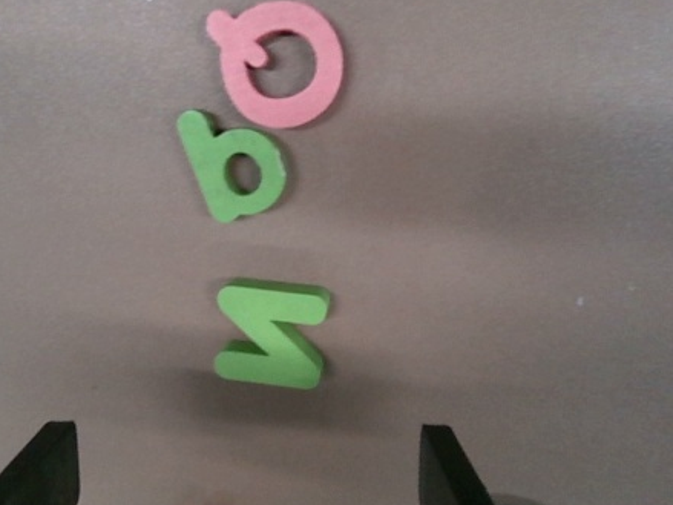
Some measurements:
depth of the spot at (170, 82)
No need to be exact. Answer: 6 in
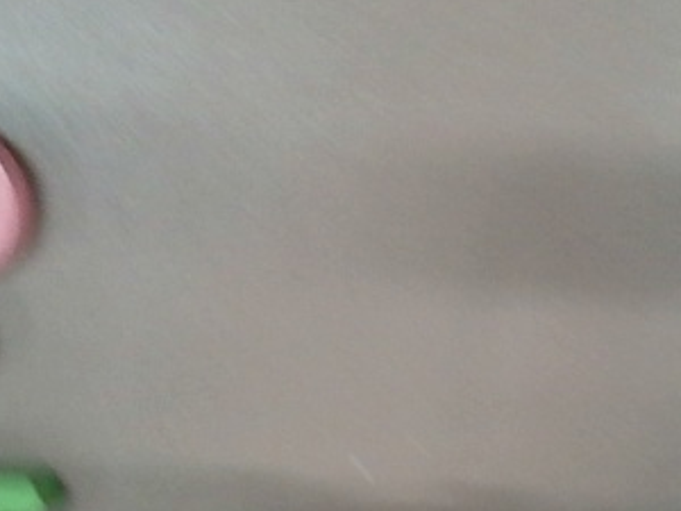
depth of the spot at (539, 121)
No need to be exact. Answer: 7 in
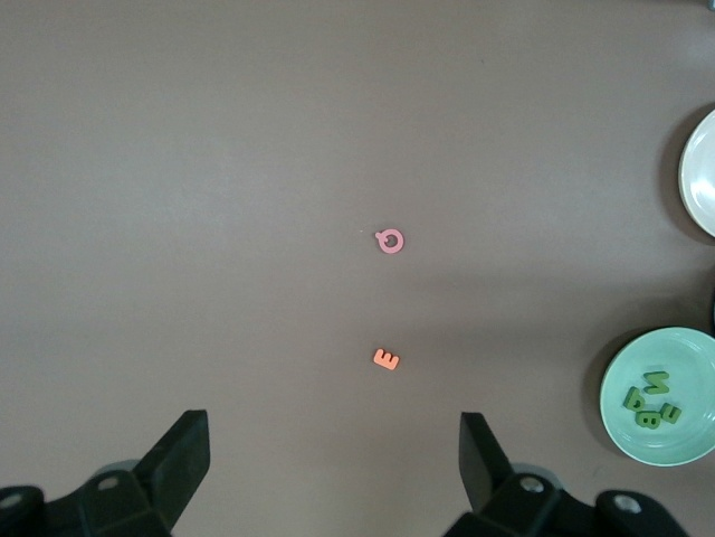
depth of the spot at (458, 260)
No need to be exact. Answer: 24 in
